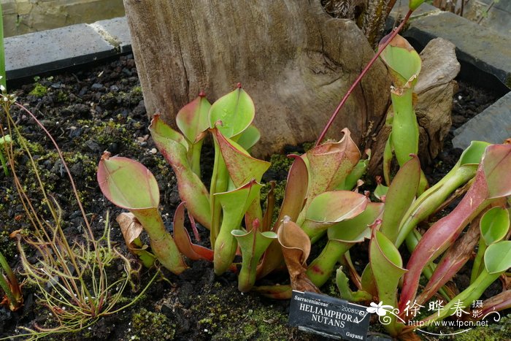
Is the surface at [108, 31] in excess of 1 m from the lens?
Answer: Yes
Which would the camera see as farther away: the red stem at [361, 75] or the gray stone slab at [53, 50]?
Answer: The gray stone slab
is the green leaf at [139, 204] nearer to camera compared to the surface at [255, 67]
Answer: Yes
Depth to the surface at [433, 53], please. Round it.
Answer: 1.3 m
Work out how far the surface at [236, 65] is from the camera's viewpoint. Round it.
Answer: 1.3 m
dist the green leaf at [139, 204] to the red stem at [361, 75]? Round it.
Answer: 0.3 m
